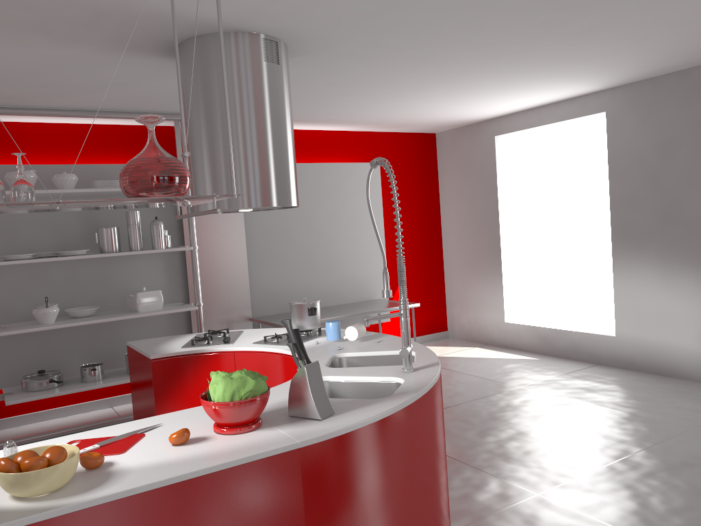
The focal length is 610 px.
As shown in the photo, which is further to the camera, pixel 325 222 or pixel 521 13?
pixel 325 222

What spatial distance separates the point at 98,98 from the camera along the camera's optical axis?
14.9ft

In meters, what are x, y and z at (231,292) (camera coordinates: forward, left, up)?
(5.84, 1.15, -0.28)

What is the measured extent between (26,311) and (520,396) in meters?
4.14

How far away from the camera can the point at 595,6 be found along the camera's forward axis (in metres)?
3.28

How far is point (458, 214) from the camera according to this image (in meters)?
7.42

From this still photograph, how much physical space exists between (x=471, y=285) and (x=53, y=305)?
4592 millimetres

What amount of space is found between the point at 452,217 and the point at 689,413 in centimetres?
373

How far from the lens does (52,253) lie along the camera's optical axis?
482 cm

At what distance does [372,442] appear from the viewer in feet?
6.57

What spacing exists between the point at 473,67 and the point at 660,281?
257cm

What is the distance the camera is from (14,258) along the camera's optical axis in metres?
4.49

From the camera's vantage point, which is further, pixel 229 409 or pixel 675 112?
pixel 675 112

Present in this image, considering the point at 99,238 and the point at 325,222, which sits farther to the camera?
the point at 325,222

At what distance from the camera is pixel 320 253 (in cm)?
643

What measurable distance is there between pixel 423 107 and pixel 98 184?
3.02 meters

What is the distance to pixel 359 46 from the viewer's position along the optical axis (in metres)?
3.71

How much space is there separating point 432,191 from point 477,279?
1257 mm

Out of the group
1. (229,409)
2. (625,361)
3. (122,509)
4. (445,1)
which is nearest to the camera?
(122,509)

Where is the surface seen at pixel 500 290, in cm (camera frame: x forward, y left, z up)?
(693, -172, -31)

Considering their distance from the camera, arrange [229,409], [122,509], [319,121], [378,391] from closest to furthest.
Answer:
[122,509]
[229,409]
[378,391]
[319,121]

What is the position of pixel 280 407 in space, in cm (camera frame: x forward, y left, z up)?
(218, 25, -52)

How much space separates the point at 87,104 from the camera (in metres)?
4.73
